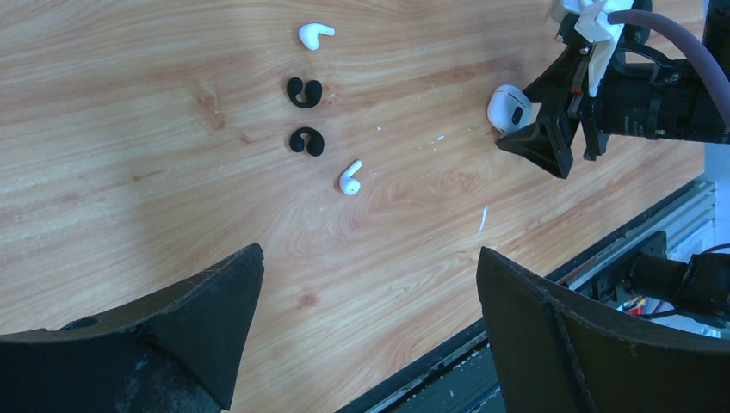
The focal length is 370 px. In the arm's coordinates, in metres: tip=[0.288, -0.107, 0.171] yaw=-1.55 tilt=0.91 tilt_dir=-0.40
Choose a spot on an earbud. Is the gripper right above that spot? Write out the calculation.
Earbud: at (348, 182)
Going straight down, the gripper lands at: (271, 215)
Error right in the picture ≈ 0.064 m
Error up in the picture ≈ 0.027 m
Picture right, in the arm's axes = (cos(yaw), sin(yaw)) = (cos(-1.55), sin(-1.55)) = (0.021, -1.000)
Picture up, in the arm's axes = (-sin(yaw), cos(yaw)) = (1.000, 0.021)
Move = error right × picture right + error up × picture up = 0.064 × (0.021, -1.000) + 0.027 × (1.000, 0.021) = (0.028, -0.063) m
Target = tip + move = (0.288, -0.107) + (0.028, -0.063) = (0.316, -0.170) m
Length of the move = √(0.028² + (-0.063)²) = 0.069 m
Lined up (within 0.02 m)? 0.069 ≥ 0.02, so no
